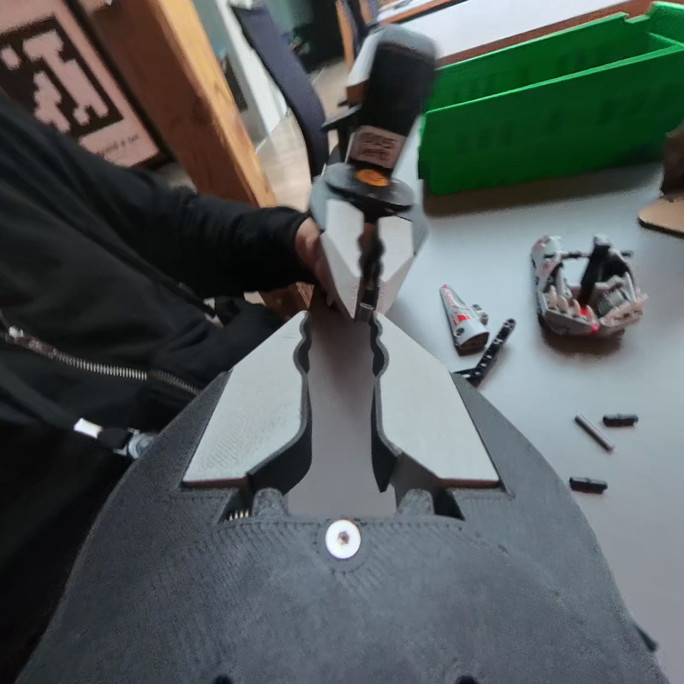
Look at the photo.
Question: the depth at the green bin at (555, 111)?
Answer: 0.310 meters

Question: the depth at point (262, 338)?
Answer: 0.295 meters

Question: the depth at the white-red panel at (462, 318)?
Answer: 0.247 meters

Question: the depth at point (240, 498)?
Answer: 0.062 meters

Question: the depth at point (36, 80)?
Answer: 0.506 meters

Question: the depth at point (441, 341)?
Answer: 0.252 meters

